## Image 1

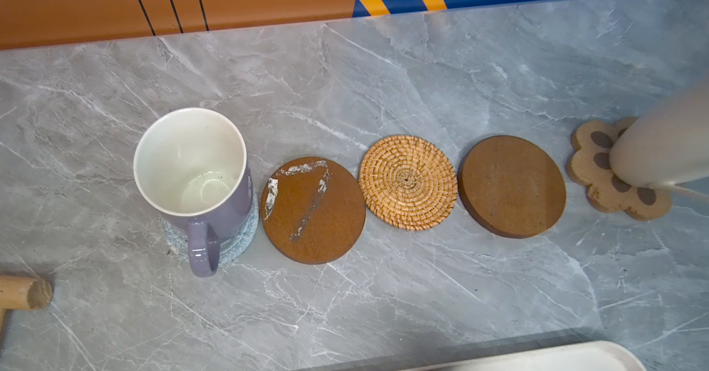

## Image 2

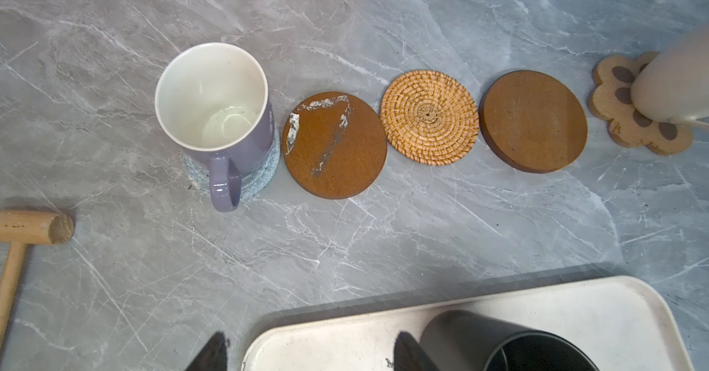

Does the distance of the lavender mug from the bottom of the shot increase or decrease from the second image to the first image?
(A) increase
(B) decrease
B

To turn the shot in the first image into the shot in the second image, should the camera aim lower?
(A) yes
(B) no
A

